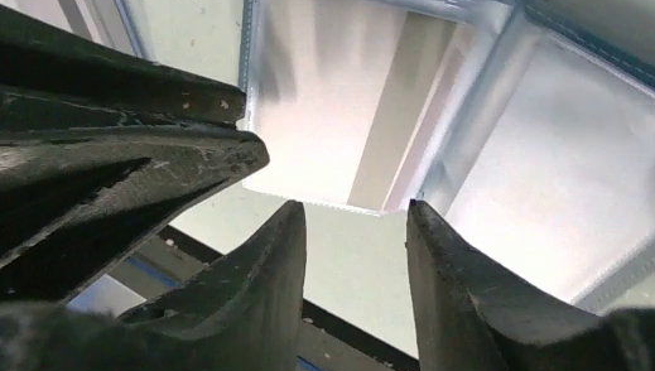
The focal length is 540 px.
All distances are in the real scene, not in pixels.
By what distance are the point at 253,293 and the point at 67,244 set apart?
0.280ft

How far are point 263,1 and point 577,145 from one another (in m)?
0.091

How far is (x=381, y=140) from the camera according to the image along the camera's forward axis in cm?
17.0

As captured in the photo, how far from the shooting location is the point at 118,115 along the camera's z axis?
5.10 inches

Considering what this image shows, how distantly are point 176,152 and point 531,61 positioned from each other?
9.4 cm

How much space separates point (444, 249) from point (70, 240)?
10.1 centimetres

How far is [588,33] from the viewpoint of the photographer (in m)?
0.130

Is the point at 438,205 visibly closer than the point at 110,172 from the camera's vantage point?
No

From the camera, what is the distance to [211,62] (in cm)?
22.4

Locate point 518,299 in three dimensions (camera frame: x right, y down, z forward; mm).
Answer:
(28, 17, 81)

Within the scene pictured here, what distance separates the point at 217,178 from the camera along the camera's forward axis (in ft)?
0.510

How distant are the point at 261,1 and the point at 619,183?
0.107 metres

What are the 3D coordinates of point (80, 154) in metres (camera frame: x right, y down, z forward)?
(-0.056, -0.007, 0.126)

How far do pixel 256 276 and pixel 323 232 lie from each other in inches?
6.71

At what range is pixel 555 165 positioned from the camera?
0.149 metres

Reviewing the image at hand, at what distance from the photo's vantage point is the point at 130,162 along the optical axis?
0.137m

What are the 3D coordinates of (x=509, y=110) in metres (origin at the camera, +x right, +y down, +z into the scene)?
(0.050, -0.021, 0.146)

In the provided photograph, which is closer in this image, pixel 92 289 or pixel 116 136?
pixel 116 136

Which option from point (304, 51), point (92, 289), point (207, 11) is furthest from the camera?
point (92, 289)

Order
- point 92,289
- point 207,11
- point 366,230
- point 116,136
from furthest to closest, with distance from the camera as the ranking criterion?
point 92,289 → point 366,230 → point 207,11 → point 116,136

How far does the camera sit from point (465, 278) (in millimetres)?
90

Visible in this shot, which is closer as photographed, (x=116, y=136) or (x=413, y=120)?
(x=116, y=136)

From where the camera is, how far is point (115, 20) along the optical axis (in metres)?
0.232
